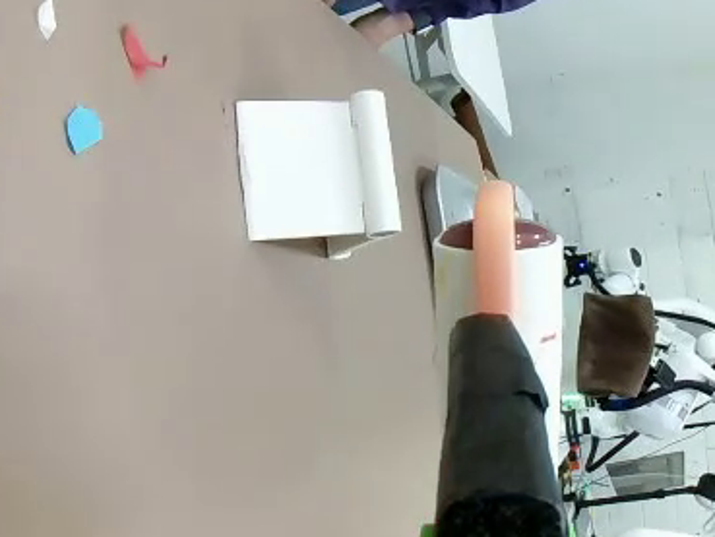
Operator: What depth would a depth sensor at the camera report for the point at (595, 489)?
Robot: Around 2.77 meters.
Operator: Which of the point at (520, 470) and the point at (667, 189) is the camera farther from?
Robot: The point at (667, 189).
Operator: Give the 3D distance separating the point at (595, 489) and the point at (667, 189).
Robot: Around 1.84 meters.
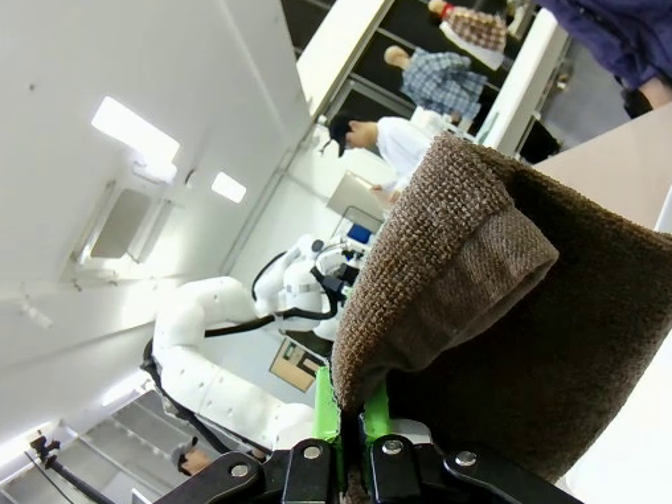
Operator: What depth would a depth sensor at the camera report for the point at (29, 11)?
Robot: Around 1.45 meters.
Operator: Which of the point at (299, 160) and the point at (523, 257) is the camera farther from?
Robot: The point at (299, 160).
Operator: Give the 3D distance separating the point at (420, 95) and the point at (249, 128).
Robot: Around 1.60 meters.
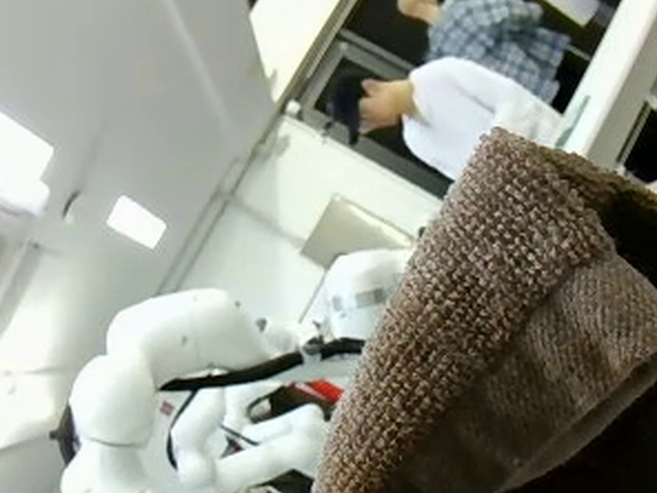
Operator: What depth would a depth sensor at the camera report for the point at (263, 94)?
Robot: Around 5.77 meters.
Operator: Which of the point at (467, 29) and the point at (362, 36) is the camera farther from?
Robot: The point at (362, 36).
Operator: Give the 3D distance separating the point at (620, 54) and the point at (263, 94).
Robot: Around 4.05 meters.
